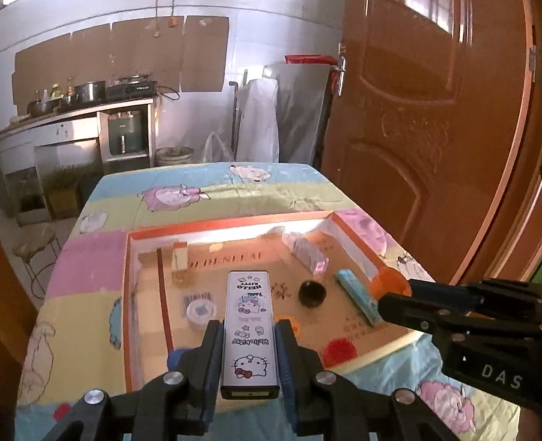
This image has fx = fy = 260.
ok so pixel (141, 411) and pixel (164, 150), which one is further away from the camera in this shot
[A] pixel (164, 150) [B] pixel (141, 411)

[A]

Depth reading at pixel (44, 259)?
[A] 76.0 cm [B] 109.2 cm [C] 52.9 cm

[B]

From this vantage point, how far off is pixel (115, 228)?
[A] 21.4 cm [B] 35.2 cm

[B]

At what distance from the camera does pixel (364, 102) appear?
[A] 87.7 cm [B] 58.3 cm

[A]

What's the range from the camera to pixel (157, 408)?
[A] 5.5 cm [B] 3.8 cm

[A]

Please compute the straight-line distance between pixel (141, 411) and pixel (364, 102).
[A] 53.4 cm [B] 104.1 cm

[B]

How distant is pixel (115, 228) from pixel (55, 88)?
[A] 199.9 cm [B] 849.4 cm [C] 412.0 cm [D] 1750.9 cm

[A]

